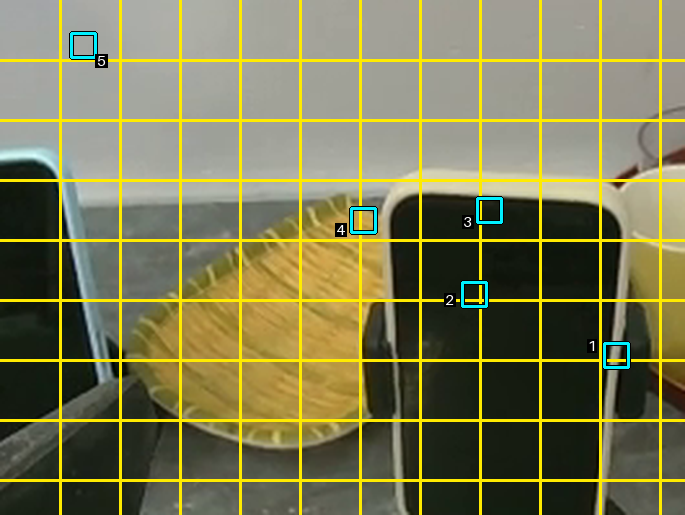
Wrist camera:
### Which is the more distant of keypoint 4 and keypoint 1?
keypoint 4

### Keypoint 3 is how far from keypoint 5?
approx. 0.526 meters

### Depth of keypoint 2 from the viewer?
approx. 0.310 meters

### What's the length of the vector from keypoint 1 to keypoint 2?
approx. 0.050 meters

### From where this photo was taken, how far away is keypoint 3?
approx. 0.294 meters

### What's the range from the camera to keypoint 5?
approx. 0.747 meters

